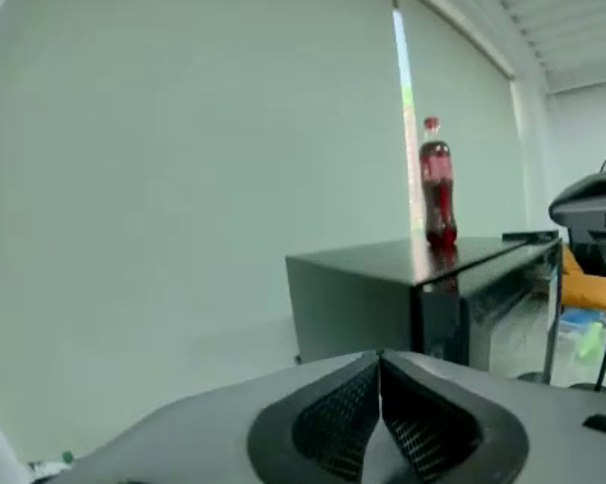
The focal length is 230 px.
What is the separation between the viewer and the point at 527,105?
1354 millimetres

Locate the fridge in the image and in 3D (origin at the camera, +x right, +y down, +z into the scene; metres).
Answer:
[395,289], at (0.074, 0.041, 0.177)

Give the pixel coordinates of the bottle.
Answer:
(436, 186)

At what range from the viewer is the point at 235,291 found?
697 millimetres

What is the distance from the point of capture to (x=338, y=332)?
0.912 ft

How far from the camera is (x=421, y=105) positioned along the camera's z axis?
3.062ft

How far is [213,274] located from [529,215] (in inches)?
102.39

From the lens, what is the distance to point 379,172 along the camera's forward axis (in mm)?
872

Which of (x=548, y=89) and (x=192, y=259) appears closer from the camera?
(x=192, y=259)

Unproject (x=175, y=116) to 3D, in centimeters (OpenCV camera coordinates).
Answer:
(-37.6, -34.4, 60.5)

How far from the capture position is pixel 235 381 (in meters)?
0.708

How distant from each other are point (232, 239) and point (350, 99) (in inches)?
26.54

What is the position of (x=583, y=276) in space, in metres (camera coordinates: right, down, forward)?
(2.136, 0.302, 0.938)

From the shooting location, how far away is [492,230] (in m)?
1.241

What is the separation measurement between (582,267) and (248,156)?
2859mm

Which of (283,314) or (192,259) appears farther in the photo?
(283,314)

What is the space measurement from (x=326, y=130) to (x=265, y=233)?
0.420 meters

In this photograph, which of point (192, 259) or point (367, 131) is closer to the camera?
point (192, 259)

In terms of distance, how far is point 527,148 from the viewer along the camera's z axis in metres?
1.450
